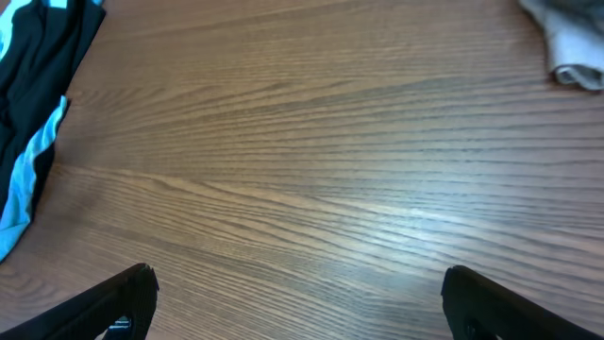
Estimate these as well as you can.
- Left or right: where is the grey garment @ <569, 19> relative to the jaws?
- Right, I think.
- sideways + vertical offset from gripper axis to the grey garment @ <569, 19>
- Go 0.190m right and 0.078m up.
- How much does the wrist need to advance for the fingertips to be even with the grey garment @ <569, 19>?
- 0.169m ahead.
